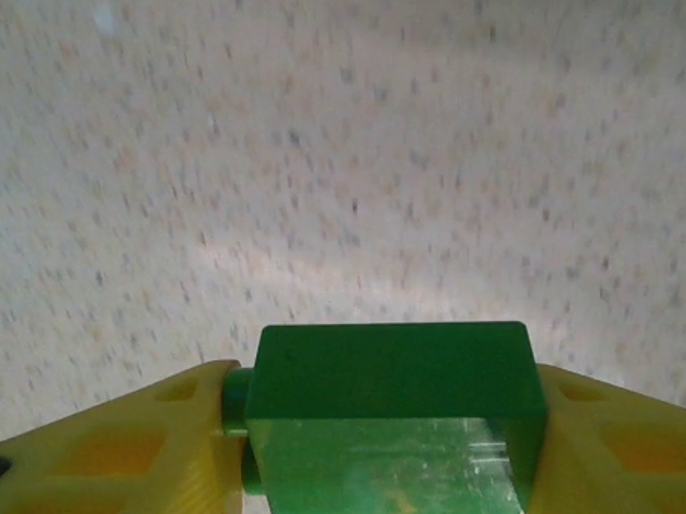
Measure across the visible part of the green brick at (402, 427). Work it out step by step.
Actual span ≈ 3.8 cm
Edges: (248, 427), (543, 427)
Span in pixels = 543 − 248 = 295 px
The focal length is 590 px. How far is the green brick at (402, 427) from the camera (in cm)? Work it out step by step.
Depth = focal length × actual span / span in pixels = 590 × 3.8 / 295 = 7.6 cm
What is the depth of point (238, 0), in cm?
18.0
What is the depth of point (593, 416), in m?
0.071
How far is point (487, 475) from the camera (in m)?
0.079
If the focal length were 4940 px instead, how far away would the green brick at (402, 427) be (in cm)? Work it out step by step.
Depth = focal length × actual span / span in pixels = 4940 × 3.8 / 295 = 63.6 cm
